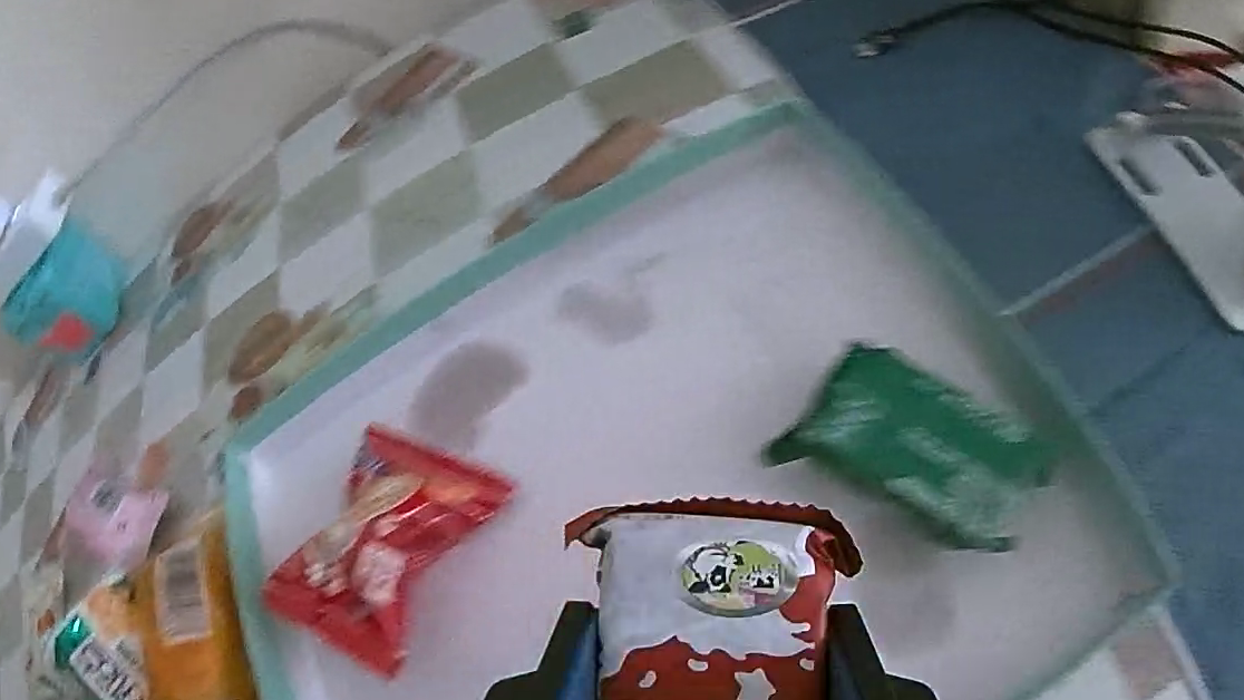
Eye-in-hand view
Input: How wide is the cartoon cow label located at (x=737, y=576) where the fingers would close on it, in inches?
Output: 0.5 in
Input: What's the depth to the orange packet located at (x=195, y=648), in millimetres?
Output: 213 mm
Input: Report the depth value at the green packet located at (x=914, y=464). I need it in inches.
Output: 7.6 in
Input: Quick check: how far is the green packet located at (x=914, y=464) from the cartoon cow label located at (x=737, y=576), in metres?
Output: 0.103 m
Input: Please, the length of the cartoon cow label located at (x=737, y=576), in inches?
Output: 0.8 in
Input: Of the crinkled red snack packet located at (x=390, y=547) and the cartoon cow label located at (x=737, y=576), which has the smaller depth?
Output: the cartoon cow label
